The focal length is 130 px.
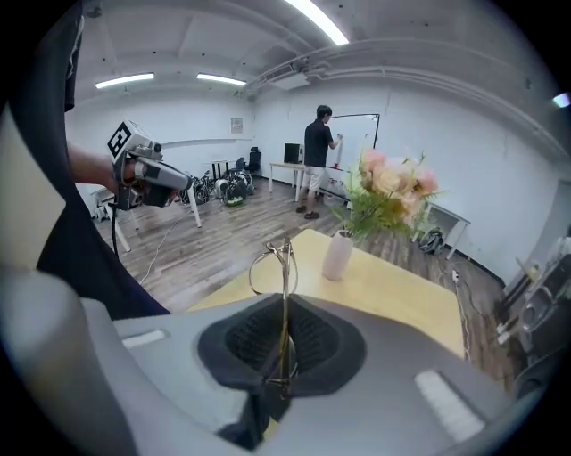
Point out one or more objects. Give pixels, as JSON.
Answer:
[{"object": "glasses", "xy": [272, 258]}]

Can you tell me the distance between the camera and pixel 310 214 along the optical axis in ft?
7.55

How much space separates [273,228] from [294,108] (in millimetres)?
3681

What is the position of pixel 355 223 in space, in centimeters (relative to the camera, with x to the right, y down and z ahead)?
(13.0, -0.6, 23.6)

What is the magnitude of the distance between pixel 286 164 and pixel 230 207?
1642 mm

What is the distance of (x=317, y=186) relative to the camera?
1954mm

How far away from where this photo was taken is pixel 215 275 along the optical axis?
3.854 ft

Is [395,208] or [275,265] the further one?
[275,265]

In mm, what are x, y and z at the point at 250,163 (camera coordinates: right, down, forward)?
(-1418, -2534, 4927)

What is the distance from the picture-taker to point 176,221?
6.429 feet

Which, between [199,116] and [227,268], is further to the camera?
[199,116]

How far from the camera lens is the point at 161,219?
1.97 m

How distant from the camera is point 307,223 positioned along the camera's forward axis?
2.20 m

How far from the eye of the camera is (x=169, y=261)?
1.22 meters

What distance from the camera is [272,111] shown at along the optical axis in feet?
12.08

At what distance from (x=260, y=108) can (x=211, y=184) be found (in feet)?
11.35

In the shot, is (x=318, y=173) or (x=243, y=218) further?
(x=243, y=218)

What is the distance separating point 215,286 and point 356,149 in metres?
2.52
